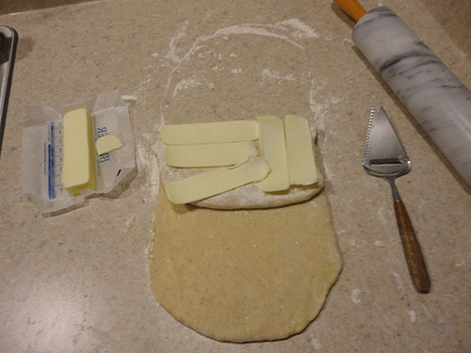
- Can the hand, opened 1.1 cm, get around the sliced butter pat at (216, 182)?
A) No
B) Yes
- A
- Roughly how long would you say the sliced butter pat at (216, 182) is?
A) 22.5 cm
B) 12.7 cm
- B
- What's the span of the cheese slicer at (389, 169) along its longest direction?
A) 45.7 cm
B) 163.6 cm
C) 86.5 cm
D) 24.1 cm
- D
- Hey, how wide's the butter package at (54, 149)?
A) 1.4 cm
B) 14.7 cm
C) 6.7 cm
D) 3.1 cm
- B
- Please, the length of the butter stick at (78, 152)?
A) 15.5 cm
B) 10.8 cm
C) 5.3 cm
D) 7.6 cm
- B
